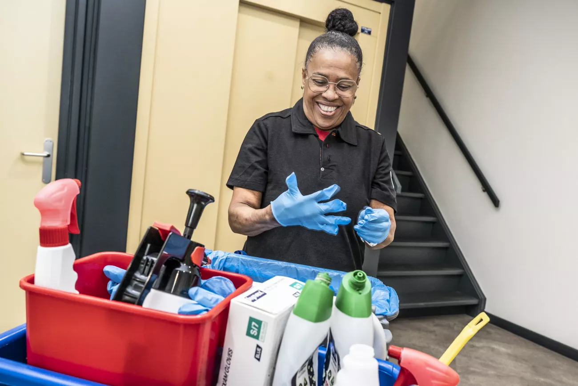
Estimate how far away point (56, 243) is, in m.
0.484
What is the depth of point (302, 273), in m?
0.763
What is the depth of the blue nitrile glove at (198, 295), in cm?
55.8
